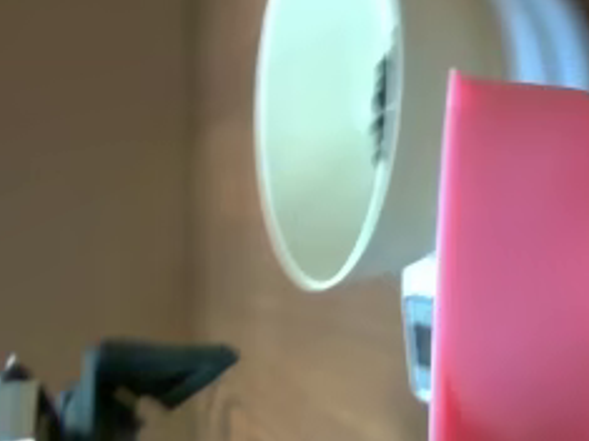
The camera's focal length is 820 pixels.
Depth comparison of the spot at pixel (294, 18) and the spot at pixel (131, 71): the farther is the spot at pixel (131, 71).
The camera depth at the spot at pixel (83, 201) is 1098 mm.
distance from the spot at pixel (575, 209) to the spot at pixel (131, 71) is roughly 1035 mm
In the comparison between the spot at pixel (169, 43) and the spot at pixel (467, 284), the closer to the camera is the spot at pixel (467, 284).
Between the spot at pixel (525, 234) and the spot at pixel (294, 18), the distance is 338 mm.
The photo places the spot at pixel (525, 234) at a depth of 115 mm.
The distance from the camera to the spot at pixel (575, 209) is 116 mm.
